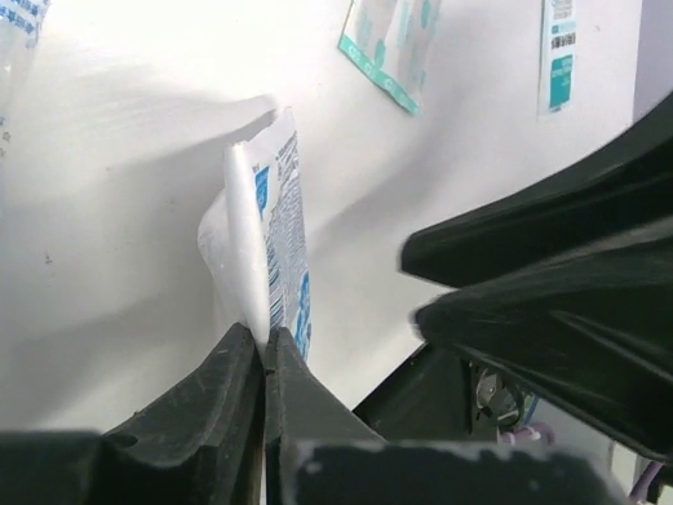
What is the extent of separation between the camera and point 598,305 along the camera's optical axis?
0.159 metres

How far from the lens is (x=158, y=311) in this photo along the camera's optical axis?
179mm

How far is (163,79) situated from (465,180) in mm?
206

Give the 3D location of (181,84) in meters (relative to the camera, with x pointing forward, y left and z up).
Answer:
(0.172, 0.049, 0.052)

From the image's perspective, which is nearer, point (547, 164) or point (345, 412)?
point (345, 412)

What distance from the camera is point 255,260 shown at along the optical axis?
126 mm

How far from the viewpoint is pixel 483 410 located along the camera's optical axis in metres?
0.401

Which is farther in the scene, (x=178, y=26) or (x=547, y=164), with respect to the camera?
(x=547, y=164)

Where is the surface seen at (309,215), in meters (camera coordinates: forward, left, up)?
(0.229, 0.012, 0.015)

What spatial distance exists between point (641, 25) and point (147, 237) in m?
0.572

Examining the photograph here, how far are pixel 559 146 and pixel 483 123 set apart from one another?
0.428 ft

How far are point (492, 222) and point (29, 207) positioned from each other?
5.49 inches

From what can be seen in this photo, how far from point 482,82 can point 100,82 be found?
0.766ft

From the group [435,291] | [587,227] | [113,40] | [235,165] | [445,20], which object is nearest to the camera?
[235,165]

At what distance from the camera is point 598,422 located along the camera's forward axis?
17.1cm

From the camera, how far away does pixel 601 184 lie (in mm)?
182

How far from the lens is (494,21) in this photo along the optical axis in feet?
1.066

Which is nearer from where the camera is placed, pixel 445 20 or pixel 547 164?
pixel 445 20

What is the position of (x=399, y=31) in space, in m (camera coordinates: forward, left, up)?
(0.257, -0.027, 0.099)

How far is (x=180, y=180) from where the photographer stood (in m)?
0.178

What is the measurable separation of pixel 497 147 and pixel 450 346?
0.221 metres

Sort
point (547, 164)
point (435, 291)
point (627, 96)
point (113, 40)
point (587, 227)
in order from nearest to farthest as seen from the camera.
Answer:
1. point (113, 40)
2. point (587, 227)
3. point (435, 291)
4. point (547, 164)
5. point (627, 96)

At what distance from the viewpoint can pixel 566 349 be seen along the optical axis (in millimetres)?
167
